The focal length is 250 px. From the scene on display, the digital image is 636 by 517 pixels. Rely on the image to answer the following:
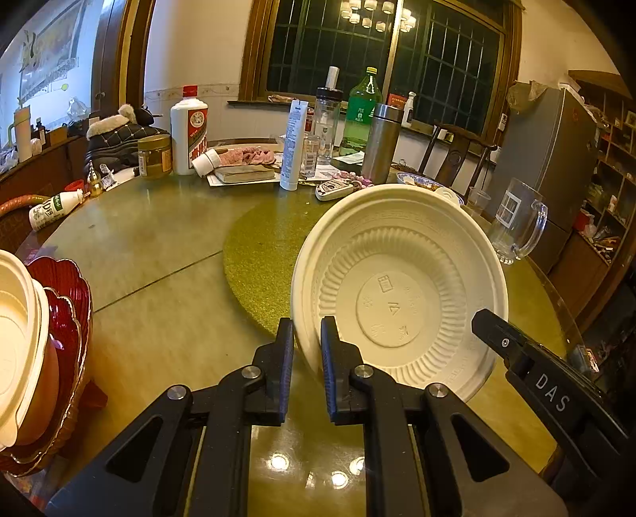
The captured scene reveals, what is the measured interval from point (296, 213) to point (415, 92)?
1.70m

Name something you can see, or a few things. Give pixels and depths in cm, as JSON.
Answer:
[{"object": "round table", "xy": [159, 255], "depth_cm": 28.0}, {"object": "white plastic bowl", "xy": [402, 294], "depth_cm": 17.0}]

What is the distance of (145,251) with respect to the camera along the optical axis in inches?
10.93

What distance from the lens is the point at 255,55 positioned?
117.8 cm

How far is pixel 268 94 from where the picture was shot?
4.631ft

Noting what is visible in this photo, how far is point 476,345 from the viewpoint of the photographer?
13.2 centimetres

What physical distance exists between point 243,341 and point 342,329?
10.1 cm

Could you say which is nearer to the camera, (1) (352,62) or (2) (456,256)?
(2) (456,256)

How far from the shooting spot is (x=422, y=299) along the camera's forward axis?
16.8cm

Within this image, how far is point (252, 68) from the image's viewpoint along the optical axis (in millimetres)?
1232

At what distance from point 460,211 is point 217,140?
90.4cm

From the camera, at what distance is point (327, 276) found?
0.15 m

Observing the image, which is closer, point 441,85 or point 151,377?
point 151,377

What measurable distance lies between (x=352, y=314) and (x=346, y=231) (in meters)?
0.06

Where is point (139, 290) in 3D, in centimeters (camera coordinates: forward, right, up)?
(23.3, -19.0, -3.4)

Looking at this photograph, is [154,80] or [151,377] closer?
[151,377]

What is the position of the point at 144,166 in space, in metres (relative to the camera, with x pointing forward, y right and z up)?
(0.380, -0.316, 0.185)

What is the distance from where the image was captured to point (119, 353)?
168mm
